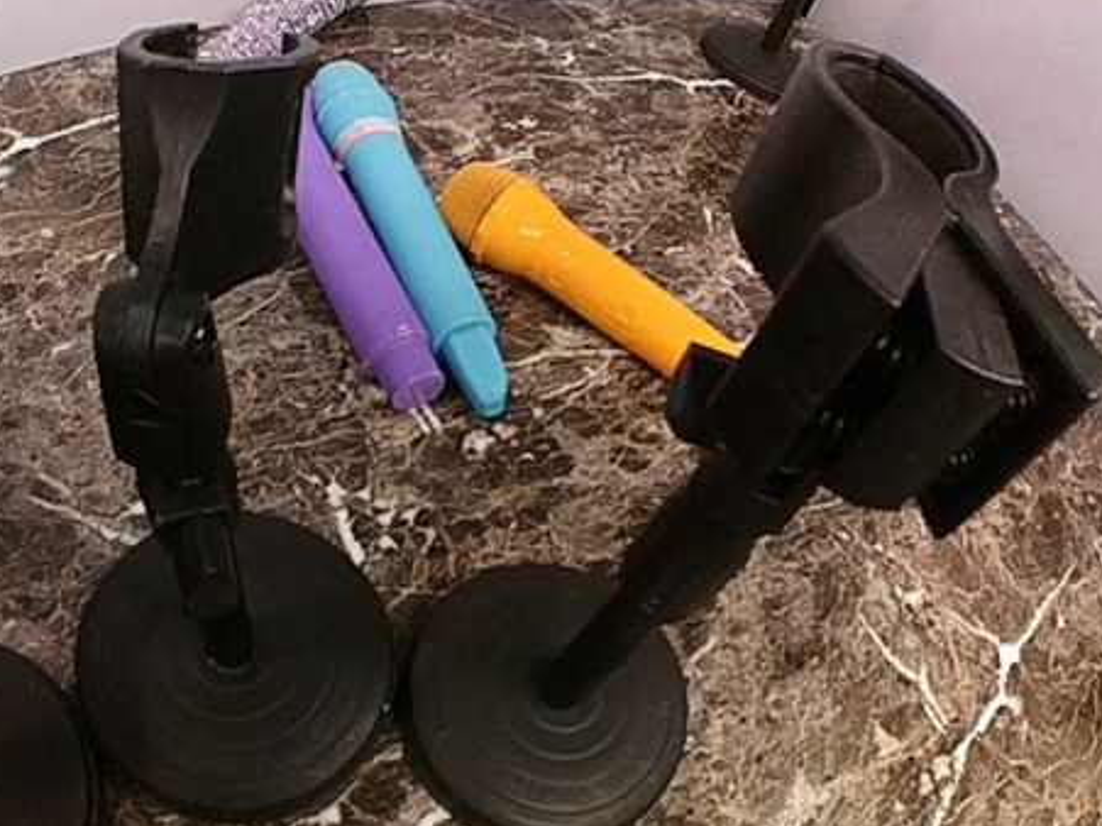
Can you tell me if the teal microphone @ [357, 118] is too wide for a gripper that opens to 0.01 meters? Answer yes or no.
Yes.
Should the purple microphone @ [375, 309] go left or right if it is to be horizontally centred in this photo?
Right.
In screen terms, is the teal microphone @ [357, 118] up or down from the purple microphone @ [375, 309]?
Up.
